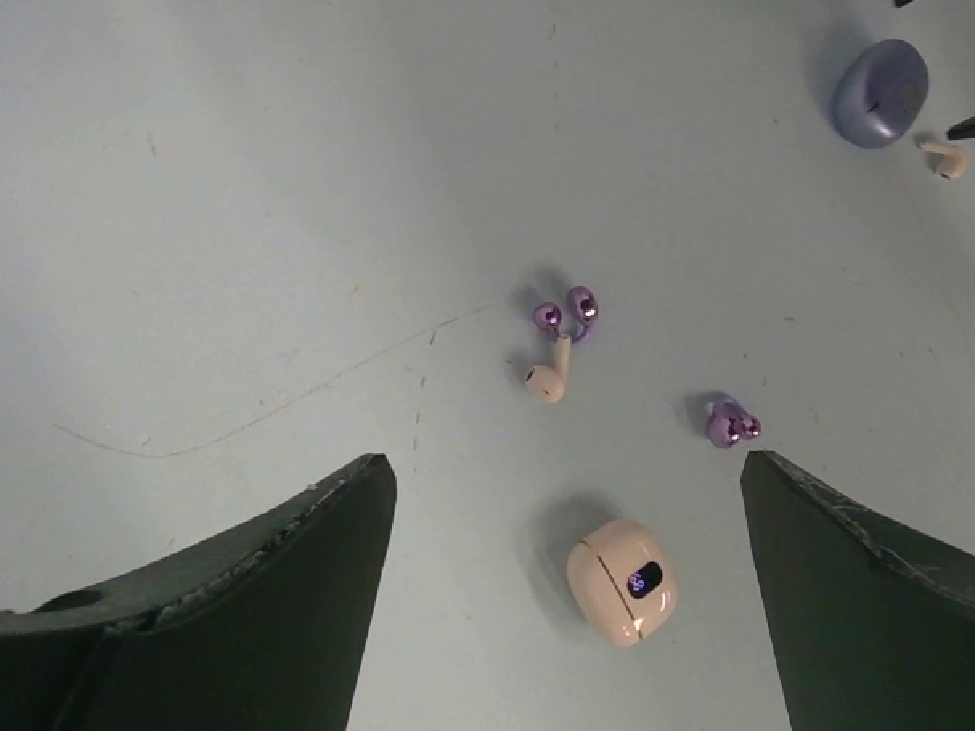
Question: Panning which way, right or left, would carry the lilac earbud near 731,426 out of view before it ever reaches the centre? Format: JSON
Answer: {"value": "left"}

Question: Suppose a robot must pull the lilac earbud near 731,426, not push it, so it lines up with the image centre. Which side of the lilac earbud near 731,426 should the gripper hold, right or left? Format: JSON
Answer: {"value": "left"}

